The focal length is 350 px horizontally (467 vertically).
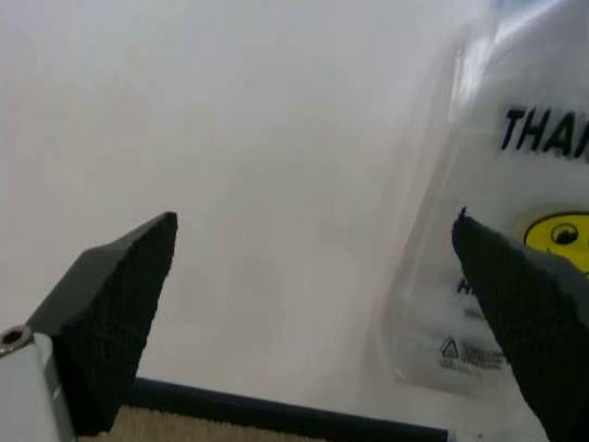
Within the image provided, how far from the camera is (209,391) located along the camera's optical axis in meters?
0.538

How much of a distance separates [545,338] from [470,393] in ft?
1.341

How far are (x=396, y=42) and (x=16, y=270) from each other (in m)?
0.501

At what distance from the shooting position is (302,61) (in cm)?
33.3

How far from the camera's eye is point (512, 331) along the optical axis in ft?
0.321

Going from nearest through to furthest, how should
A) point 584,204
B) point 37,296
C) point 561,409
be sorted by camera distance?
1. point 561,409
2. point 584,204
3. point 37,296

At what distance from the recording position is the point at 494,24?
11.73 inches

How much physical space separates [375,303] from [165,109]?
1.004 ft

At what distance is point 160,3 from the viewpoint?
1.023 ft

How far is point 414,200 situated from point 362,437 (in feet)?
1.130

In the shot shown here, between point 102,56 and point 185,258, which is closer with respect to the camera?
point 102,56

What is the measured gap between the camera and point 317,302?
1.506ft

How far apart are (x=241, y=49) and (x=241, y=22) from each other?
1.8cm

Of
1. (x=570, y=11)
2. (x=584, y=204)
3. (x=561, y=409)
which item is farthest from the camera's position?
(x=584, y=204)

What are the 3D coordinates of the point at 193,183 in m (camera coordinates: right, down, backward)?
(-0.112, -0.032, -0.387)

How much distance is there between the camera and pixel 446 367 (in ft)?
1.393

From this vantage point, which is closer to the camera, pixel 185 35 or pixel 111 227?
pixel 185 35

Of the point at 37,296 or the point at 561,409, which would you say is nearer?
the point at 561,409

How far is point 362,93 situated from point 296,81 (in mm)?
65

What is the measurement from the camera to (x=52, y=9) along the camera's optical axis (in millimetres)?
313

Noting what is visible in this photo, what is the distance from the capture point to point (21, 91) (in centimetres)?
34.4

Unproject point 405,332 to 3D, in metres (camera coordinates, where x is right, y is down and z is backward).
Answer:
(0.134, 0.100, -0.422)

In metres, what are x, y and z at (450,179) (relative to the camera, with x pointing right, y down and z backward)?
(0.151, -0.030, -0.343)
